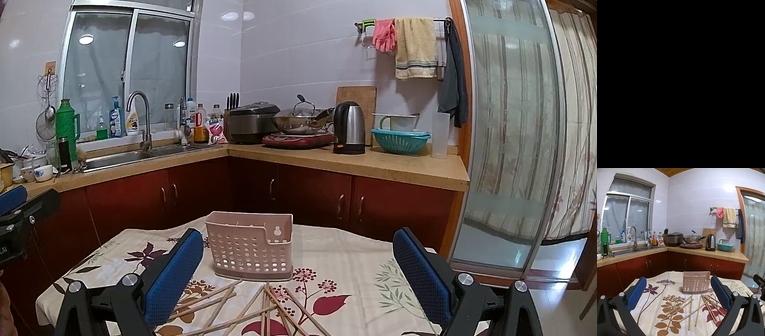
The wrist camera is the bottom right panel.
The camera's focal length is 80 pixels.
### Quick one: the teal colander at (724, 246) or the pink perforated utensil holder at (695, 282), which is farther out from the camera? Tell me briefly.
Looks like the teal colander.

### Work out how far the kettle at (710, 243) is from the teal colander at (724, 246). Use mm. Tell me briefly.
That's roughly 238 mm.

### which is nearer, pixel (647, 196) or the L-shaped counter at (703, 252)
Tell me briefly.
Going with the L-shaped counter at (703, 252).

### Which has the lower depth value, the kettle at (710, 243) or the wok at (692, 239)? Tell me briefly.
It's the kettle.

